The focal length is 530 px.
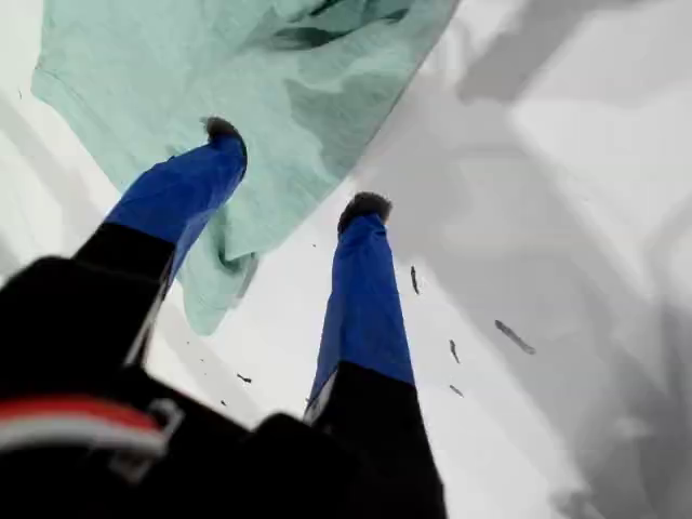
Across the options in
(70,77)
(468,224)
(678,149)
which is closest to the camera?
(678,149)

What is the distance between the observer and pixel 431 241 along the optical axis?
0.222m

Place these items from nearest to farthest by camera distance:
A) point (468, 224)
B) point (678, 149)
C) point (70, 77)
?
point (678, 149), point (468, 224), point (70, 77)

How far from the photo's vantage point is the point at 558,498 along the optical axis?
9.05 inches

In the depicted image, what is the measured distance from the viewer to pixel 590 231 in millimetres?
185

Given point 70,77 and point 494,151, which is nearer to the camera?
point 494,151

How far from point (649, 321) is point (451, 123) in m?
0.099

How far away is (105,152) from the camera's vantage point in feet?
1.068

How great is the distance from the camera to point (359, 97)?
0.666ft

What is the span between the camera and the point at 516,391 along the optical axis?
223 millimetres

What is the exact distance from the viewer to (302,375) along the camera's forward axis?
300mm

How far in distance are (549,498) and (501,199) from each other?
0.134 meters

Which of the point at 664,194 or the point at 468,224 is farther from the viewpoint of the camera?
the point at 468,224

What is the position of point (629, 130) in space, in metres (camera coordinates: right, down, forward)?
(0.091, -0.041, 0.169)

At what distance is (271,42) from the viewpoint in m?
0.209

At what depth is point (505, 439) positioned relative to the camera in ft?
0.771

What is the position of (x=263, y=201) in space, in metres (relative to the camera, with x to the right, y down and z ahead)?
(-0.039, -0.028, 0.260)

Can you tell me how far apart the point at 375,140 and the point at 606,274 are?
0.336 ft

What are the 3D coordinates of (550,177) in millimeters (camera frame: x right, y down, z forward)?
(73, -29, 187)

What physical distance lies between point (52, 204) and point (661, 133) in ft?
1.293

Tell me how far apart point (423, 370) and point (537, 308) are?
0.215ft

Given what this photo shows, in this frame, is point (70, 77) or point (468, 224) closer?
point (468, 224)

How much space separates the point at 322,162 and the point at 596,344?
12.9 centimetres
